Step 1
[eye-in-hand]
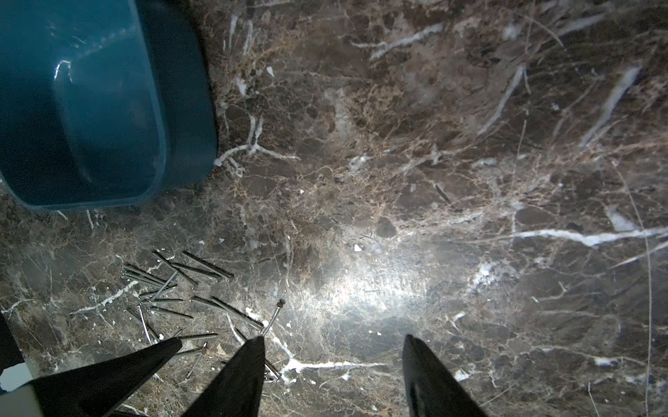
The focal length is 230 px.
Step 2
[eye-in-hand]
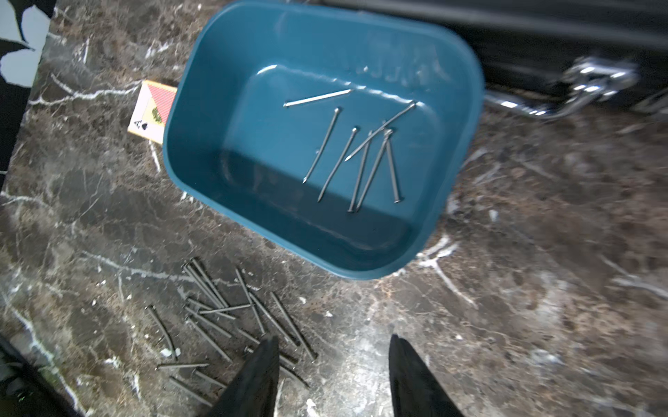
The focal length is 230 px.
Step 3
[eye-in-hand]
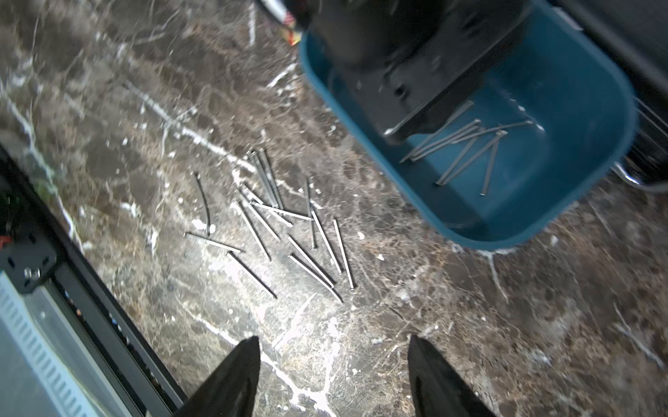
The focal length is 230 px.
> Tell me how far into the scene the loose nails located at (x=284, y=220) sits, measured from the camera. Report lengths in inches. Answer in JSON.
{"estimate_in": 10.1}
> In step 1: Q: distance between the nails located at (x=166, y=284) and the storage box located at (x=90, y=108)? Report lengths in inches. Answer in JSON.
{"estimate_in": 8.2}
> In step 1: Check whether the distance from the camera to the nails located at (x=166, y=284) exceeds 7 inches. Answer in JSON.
{"estimate": true}
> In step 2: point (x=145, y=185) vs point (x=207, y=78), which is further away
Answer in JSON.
{"estimate": "point (x=145, y=185)"}
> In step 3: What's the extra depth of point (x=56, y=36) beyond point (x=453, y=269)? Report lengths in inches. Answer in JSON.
{"estimate_in": 3.4}
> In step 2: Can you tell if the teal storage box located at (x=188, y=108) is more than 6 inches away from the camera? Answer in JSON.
{"estimate": true}
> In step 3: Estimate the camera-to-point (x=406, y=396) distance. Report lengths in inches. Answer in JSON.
{"estimate_in": 9.1}
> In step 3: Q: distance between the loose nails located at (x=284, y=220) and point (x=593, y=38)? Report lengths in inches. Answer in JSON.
{"estimate_in": 11.6}
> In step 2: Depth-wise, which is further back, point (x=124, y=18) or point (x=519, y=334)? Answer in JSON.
{"estimate": "point (x=124, y=18)"}
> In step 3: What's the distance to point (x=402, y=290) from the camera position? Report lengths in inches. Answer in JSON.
{"estimate_in": 9.4}
